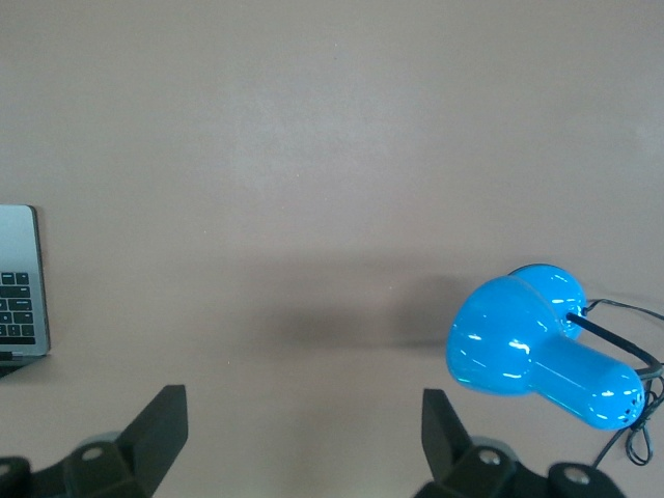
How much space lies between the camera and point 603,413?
28.3cm

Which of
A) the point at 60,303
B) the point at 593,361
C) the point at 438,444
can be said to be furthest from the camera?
the point at 60,303

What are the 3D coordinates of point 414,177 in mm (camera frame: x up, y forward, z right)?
(99, 547, 109)

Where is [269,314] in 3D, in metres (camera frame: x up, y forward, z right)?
(-0.091, 0.571, -0.093)

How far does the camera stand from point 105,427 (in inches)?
23.24

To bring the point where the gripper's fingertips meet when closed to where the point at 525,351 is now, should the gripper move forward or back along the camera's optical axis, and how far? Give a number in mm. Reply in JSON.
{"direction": "forward", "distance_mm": 170}

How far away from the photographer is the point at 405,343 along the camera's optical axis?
58.4 centimetres

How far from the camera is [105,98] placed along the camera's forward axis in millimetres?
520

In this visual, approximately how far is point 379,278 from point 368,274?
0.016 meters

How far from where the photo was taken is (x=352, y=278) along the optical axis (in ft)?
1.860

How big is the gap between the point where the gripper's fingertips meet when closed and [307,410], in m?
0.468

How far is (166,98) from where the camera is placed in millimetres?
522

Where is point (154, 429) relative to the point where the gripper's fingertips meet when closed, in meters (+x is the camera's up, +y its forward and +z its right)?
(0.005, -0.042, -0.044)

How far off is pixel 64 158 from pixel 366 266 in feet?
1.415

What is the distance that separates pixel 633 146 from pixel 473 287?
29.1 cm

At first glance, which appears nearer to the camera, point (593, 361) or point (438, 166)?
point (593, 361)

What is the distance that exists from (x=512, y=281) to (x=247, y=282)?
13.54 inches

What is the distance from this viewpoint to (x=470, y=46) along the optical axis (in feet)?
1.712

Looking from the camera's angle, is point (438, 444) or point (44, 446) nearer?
point (438, 444)

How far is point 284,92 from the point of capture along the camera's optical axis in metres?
0.525

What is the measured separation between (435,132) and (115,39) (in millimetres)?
431

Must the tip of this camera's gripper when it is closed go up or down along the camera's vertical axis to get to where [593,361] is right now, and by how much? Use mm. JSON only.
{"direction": "down", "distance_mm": 23}

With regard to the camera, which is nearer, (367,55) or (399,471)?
(367,55)

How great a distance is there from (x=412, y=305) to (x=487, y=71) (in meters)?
0.332

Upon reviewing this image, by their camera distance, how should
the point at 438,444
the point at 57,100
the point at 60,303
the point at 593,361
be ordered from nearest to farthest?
the point at 438,444 < the point at 593,361 < the point at 57,100 < the point at 60,303

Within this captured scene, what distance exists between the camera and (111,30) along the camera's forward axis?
0.507 m

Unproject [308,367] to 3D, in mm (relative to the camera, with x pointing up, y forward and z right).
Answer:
(-171, 586, -38)
